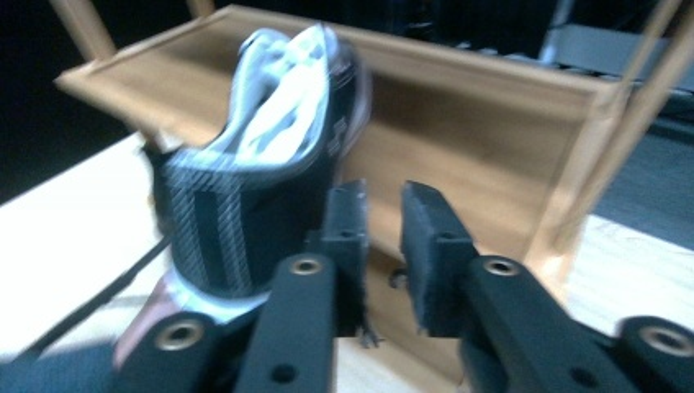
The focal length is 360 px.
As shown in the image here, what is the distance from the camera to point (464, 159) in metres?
0.233

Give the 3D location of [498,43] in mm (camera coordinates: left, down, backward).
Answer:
(-795, -799, -1851)

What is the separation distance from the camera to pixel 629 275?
0.369 meters

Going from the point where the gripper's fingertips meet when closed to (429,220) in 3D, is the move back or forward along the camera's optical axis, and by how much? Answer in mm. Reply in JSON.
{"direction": "back", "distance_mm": 28}

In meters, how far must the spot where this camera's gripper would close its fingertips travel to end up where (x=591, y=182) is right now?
0.111

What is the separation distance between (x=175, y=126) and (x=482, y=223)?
0.761 ft

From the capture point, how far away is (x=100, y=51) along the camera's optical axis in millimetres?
369

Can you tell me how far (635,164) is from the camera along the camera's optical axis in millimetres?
1328

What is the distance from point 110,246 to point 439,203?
47.7 cm

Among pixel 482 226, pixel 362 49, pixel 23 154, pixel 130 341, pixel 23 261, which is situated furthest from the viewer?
pixel 23 154

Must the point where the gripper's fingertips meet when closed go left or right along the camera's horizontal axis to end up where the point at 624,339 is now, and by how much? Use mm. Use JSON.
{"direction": "right", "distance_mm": 35}

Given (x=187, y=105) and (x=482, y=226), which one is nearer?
(x=482, y=226)

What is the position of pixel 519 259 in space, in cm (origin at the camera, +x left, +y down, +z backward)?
(-8.6, 3.2, -17.6)

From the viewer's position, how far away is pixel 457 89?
0.966 feet

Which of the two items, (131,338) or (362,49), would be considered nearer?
(131,338)

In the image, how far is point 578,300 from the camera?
0.354 m

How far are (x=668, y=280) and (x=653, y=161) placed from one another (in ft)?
4.265

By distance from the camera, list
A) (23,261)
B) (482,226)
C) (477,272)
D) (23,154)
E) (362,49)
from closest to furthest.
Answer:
(477,272), (482,226), (362,49), (23,261), (23,154)

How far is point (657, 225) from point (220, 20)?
4.530 ft

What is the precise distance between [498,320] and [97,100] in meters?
0.391

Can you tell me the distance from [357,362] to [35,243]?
1.442ft

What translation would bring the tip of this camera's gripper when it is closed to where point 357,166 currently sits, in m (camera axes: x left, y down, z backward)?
(0.001, -0.026, -0.122)

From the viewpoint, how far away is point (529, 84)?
0.294 meters

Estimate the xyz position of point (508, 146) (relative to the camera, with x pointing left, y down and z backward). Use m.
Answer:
(-0.109, -0.033, -0.239)

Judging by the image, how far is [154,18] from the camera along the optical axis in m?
0.740

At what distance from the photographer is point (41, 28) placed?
1.908 feet

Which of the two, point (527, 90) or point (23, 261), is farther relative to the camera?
point (23, 261)
